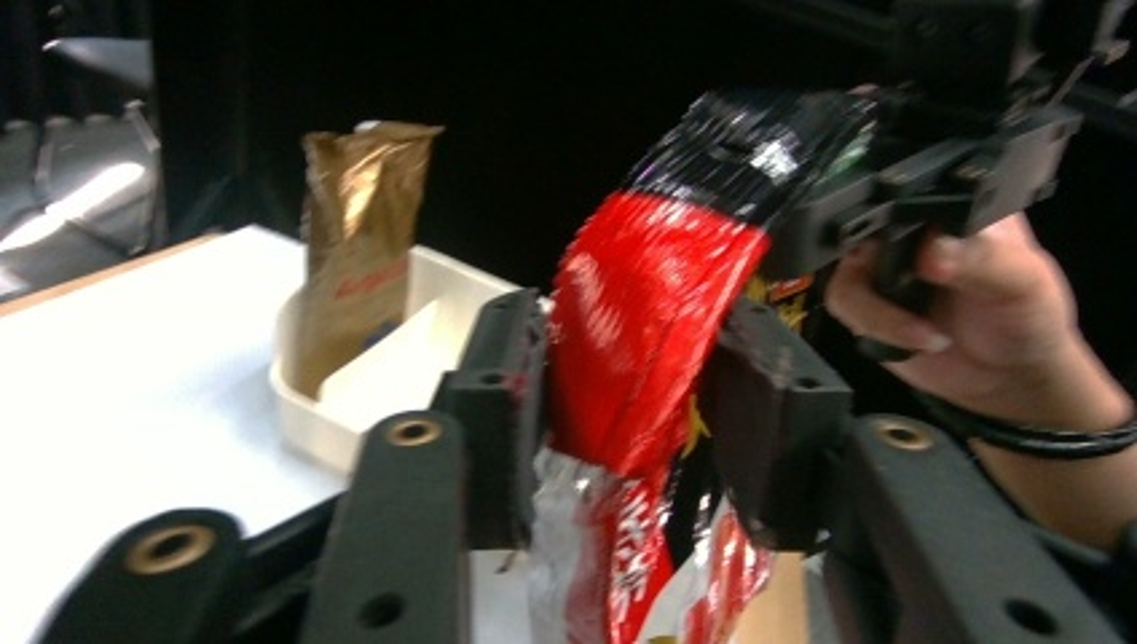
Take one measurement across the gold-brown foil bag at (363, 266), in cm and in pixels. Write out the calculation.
Real span ≈ 13.8 cm
Opposite edges: (357, 355), (373, 128)
Span in pixels = √((373 - 357)² + (355 - 128)²) = 228 px
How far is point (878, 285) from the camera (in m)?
0.240
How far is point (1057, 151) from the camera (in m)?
0.196
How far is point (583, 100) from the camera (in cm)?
104.2
